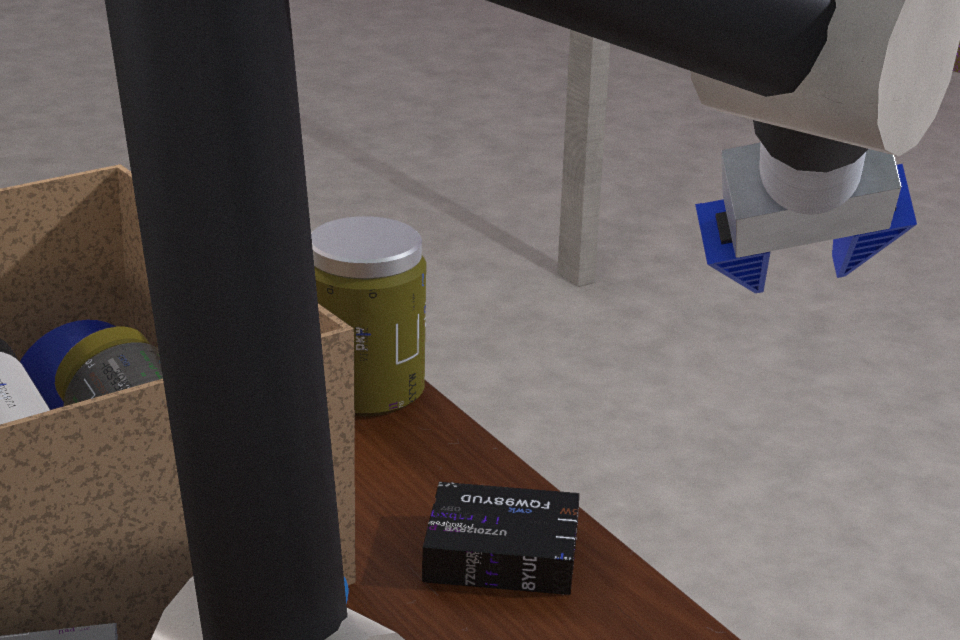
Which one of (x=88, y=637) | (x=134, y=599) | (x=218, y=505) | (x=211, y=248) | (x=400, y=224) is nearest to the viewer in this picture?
(x=211, y=248)

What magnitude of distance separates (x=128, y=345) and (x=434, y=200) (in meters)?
2.392

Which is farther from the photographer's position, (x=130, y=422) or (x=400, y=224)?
(x=400, y=224)

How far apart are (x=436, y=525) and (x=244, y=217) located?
20.93 inches

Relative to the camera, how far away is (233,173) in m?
0.494

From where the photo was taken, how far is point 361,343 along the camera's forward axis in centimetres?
114.8

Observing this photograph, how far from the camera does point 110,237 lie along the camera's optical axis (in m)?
1.152

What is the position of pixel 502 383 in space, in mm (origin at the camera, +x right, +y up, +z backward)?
(36, -102, -2665)

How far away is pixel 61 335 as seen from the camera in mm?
1085

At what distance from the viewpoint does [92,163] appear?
3487 mm

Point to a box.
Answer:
(501,538)

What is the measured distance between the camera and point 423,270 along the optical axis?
3.803 feet

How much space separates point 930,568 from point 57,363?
4.866ft

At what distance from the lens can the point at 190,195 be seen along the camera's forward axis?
0.496 metres

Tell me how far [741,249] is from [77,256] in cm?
52.8

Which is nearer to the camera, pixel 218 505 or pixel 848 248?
pixel 218 505

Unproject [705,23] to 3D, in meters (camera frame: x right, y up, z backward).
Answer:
(0.076, 0.099, -0.558)

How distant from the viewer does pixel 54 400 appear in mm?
1061
